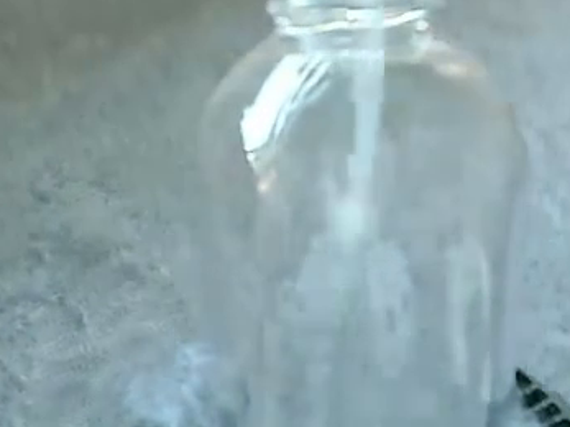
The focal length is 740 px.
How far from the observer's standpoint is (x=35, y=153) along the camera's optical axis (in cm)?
34.6

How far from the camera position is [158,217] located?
31.9cm

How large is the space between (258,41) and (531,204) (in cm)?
19.3

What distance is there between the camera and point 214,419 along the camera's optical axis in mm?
114

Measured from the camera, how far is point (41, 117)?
1.216ft

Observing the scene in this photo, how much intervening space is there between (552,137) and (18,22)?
307 millimetres

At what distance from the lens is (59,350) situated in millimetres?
258

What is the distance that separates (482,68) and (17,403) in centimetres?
33.2

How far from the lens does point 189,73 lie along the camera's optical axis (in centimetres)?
41.8

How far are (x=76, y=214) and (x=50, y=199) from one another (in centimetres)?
1.5

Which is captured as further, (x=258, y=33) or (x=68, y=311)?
(x=258, y=33)

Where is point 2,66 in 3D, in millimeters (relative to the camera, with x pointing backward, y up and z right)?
(-403, 77, -150)

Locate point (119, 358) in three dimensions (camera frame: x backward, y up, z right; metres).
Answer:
(-0.258, -0.051, -0.059)

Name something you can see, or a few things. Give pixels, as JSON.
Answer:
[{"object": "thin tube", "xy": [367, 107]}, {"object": "clear plastic bottle", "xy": [363, 270]}]

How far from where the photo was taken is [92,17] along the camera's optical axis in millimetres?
458

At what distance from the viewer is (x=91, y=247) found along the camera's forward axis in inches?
11.88

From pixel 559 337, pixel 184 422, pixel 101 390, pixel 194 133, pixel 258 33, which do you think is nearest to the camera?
pixel 184 422
